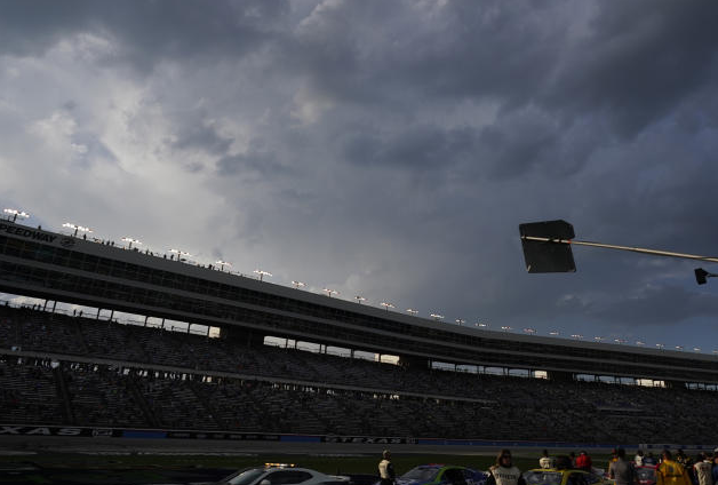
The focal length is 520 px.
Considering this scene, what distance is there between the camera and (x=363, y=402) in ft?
183

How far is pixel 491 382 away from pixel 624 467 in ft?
222

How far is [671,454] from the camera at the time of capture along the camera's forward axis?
1064 centimetres

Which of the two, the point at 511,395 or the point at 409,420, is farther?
the point at 511,395

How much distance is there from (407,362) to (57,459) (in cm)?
5480

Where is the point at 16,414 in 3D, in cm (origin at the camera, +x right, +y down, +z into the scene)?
(-2188, 1110, 3503)

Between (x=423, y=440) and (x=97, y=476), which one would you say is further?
(x=423, y=440)

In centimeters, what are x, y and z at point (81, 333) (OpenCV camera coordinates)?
(-2491, 828, 4876)

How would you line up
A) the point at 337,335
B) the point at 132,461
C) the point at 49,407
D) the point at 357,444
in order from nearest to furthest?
1. the point at 132,461
2. the point at 49,407
3. the point at 357,444
4. the point at 337,335

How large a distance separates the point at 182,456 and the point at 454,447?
2946cm

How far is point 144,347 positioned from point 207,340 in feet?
26.0

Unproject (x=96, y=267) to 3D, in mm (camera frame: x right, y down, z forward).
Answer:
(-24213, 2343, 49861)

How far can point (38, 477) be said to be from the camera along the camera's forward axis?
17943 mm

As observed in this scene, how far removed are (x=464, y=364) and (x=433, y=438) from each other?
87.0 ft

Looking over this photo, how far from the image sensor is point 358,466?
28259mm

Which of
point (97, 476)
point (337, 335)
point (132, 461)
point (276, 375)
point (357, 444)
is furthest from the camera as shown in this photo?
point (337, 335)

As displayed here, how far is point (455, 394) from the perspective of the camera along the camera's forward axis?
66.1 meters

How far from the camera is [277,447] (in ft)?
129

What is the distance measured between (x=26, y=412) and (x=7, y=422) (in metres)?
1.49

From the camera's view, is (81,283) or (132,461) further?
(81,283)

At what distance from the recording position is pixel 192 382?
47.7 metres

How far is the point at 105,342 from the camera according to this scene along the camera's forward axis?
160 ft

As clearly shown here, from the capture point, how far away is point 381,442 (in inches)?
1892
